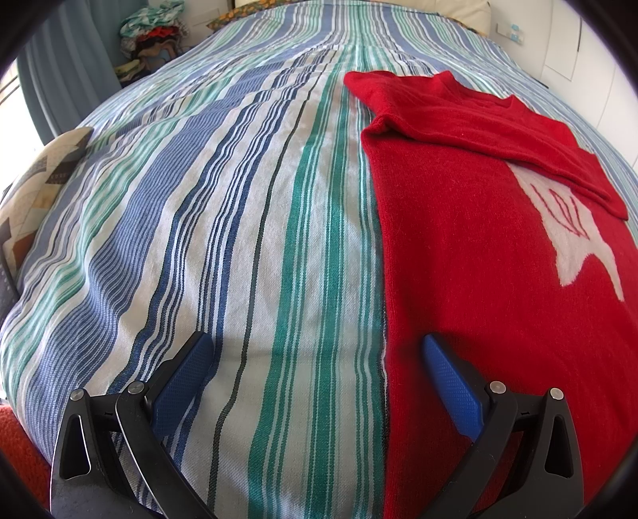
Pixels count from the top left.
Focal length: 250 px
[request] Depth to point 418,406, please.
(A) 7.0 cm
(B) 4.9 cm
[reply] A
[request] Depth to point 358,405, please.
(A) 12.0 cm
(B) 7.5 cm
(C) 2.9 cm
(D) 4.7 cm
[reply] B
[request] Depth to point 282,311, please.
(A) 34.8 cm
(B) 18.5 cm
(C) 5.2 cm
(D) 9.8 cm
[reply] D
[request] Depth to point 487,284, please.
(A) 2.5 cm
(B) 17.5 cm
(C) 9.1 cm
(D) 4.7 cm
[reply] C
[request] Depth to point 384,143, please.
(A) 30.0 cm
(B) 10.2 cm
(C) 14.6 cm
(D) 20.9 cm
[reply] C
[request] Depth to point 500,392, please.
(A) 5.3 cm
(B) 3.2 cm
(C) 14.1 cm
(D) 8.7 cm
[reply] A
